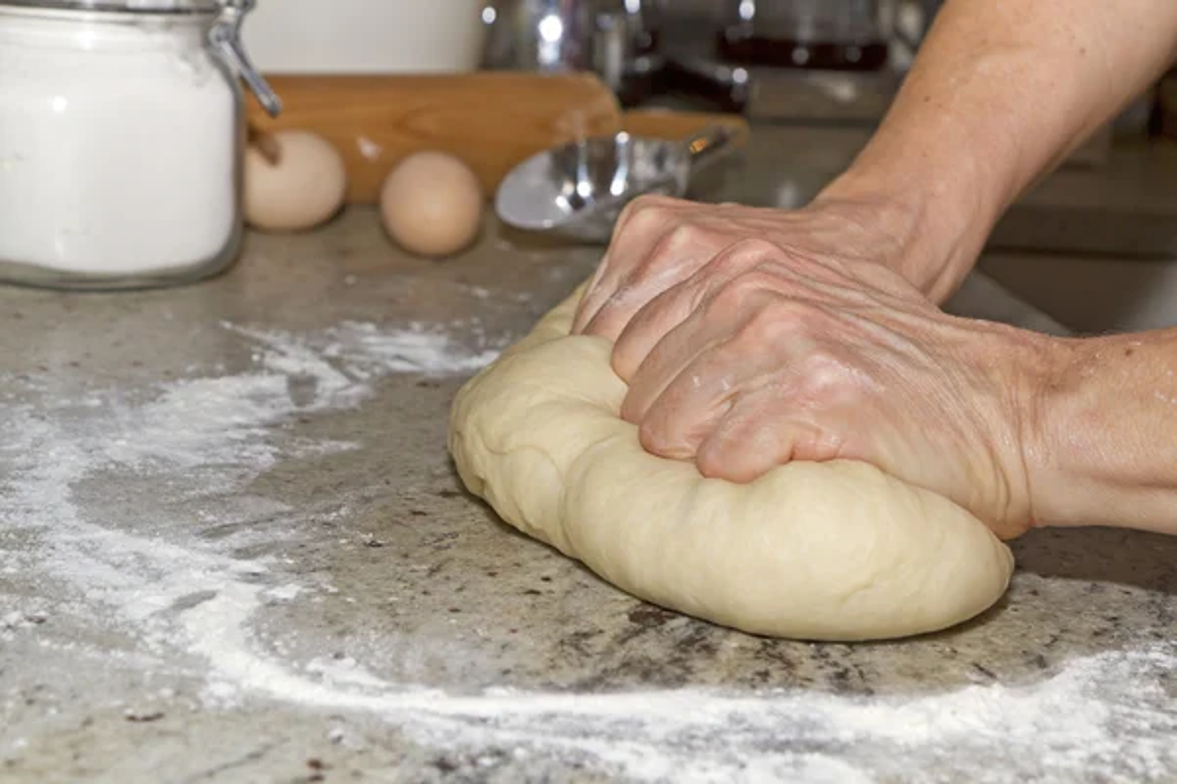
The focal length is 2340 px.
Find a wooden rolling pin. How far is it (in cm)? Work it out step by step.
Location: (456, 120)
Endpoints: (252, 120), (742, 120)
Size in pixels = 742 - 252 = 490 px
Actual size ≈ 28.2 cm
Depth = focal length · actual size / size in pixels = 2340 · 28.2 / 490 = 134.7 cm
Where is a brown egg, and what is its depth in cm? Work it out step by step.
Location: (432, 204)
Endpoints: (407, 157), (456, 251)
Size in pixels = √((456 - 407)² + (251 - 157)²) = 106 px
Actual size ≈ 5.7 cm
Depth = focal length · actual size / size in pixels = 2340 · 5.7 / 106 = 125.8 cm
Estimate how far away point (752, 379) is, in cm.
83.2
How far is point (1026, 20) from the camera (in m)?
0.99
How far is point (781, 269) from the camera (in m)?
0.87
